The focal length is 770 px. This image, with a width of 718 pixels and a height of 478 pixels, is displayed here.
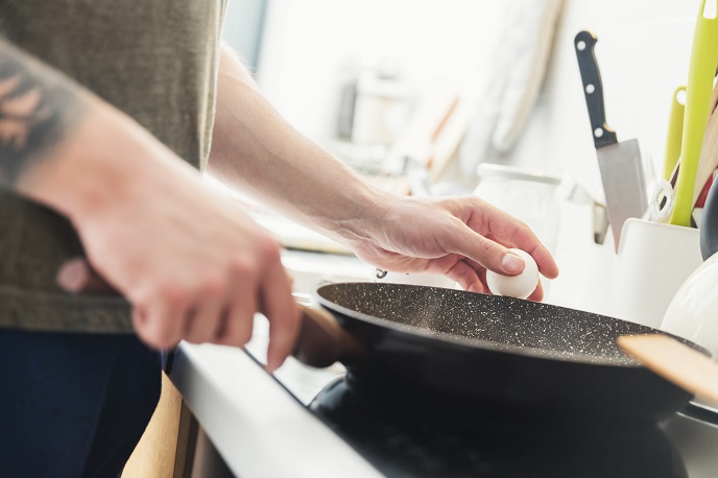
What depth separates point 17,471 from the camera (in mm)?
469

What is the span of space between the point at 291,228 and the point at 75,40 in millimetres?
1076

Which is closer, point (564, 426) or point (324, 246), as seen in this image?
point (564, 426)

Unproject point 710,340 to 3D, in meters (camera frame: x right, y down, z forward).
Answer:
(0.26, 0.08, 0.57)

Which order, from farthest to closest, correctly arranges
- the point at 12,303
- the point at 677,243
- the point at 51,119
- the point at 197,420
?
the point at 677,243, the point at 197,420, the point at 12,303, the point at 51,119

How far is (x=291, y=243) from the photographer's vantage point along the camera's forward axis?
139 cm

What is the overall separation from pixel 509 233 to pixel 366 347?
381mm

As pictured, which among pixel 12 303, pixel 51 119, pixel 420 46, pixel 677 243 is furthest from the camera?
pixel 420 46

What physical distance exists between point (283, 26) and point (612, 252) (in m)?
1.69

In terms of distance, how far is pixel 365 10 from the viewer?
233 centimetres

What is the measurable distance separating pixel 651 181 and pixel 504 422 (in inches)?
25.6

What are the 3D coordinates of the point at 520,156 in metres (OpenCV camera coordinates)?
(0.33, -0.17, 1.60)

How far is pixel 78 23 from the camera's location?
42 centimetres

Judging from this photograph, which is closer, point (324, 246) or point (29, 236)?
point (29, 236)

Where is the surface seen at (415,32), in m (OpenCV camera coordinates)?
(0.16, -0.59, 2.23)

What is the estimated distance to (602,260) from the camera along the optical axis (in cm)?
98

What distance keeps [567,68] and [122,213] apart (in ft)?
4.25

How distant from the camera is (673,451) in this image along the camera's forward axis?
0.49 m

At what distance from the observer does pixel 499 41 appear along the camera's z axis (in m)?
1.58

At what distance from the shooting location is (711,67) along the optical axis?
2.44 feet

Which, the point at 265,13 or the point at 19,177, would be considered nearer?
the point at 19,177

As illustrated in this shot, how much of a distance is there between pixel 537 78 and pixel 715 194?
96 centimetres

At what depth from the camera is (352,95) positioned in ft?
7.43
